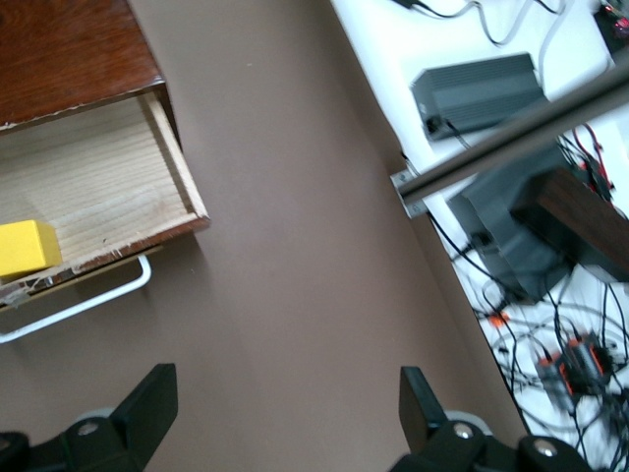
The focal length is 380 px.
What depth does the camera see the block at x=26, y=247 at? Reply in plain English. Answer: Roughly 0.371 m from the viewpoint.
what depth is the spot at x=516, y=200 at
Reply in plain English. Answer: It's about 0.668 m away.
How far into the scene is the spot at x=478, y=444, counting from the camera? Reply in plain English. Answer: That's 0.099 m.
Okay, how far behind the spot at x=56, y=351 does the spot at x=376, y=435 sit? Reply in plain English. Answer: 0.098 m more distance.
